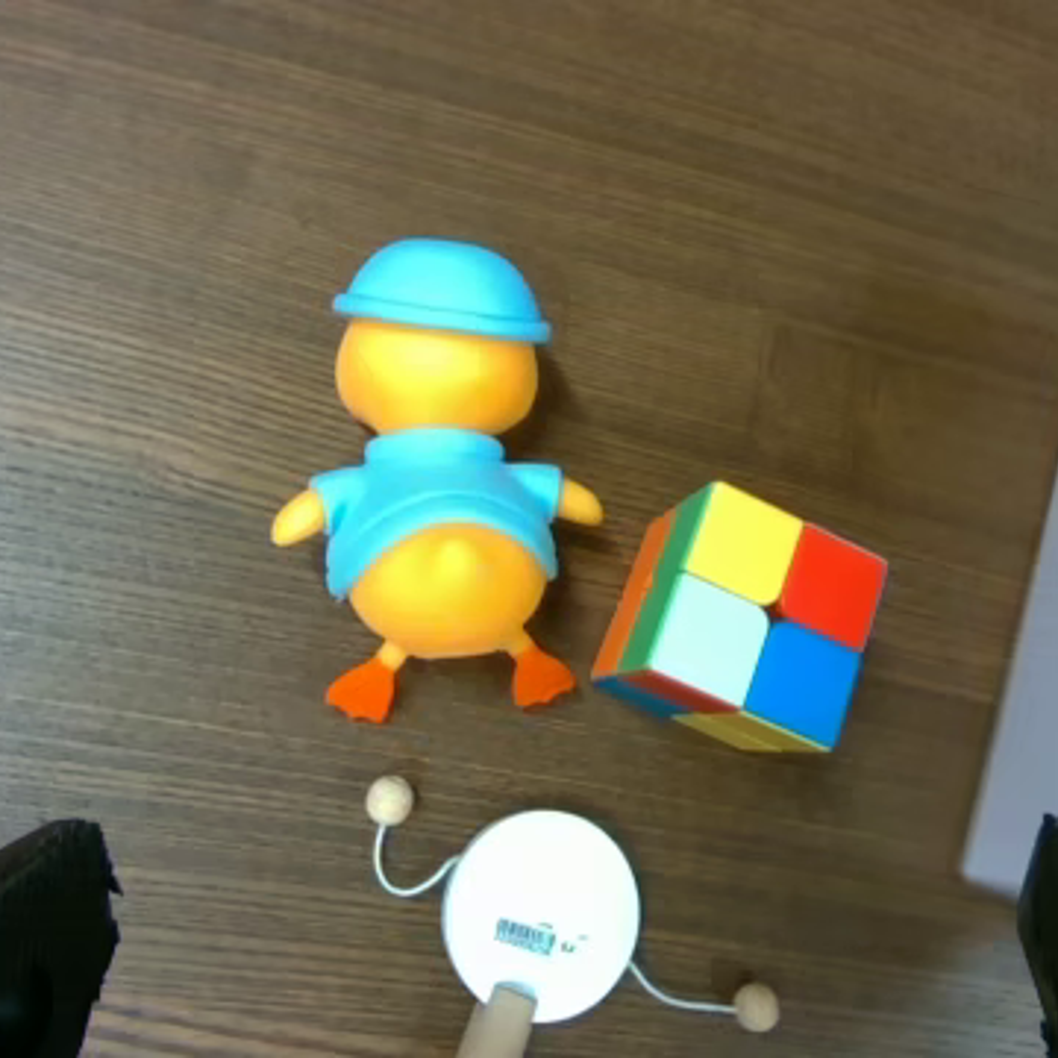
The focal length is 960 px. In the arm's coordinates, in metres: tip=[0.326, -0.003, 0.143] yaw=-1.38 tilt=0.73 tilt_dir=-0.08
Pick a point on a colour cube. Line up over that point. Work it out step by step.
Colour cube: at (736, 636)
Going straight down, the gripper lands at: (422, 802)
Error right in the picture ≈ 0.066 m
Error up in the picture ≈ 0.039 m
Picture right, in the arm's axes = (cos(yaw), sin(yaw)) = (cos(-1.38), sin(-1.38)) = (0.190, -0.982)
Picture up, in the arm's axes = (-sin(yaw), cos(yaw)) = (0.982, 0.190)
Move = error right × picture right + error up × picture up = 0.066 × (0.190, -0.982) + 0.039 × (0.982, 0.190) = (0.051, -0.057) m
Target = tip + move = (0.326, -0.003) + (0.051, -0.057) = (0.377, -0.060) m
Distance to move = √(0.051² + (-0.057)²) = 0.076 m
Lined up to begin with (within 0.02 m)? 0.076 ≥ 0.02, so no
